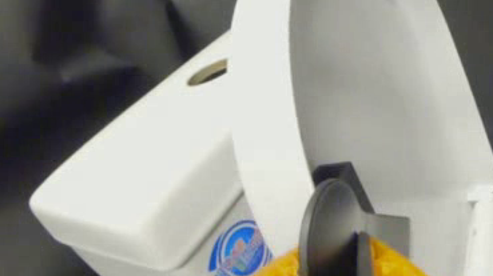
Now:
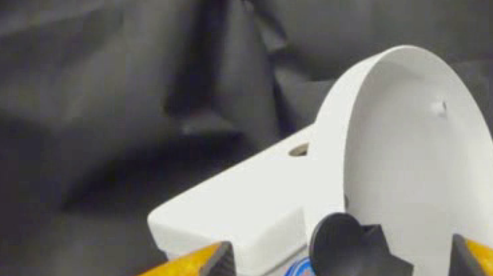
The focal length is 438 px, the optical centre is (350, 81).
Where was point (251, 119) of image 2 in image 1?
[146, 49]
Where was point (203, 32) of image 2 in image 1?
out of view
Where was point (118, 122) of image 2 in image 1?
out of view
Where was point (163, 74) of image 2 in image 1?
[30, 15]
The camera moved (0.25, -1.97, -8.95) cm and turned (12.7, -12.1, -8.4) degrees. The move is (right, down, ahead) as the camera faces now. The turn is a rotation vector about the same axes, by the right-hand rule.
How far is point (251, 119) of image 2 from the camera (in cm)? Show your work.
Match in image 1: (146, 49)
Lens distortion: too large to triangulate
Estimated depth ≈ 62.0 cm
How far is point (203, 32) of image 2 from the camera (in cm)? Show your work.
Match in image 1: out of view, so can't triangulate
Estimated depth ≈ 58.7 cm
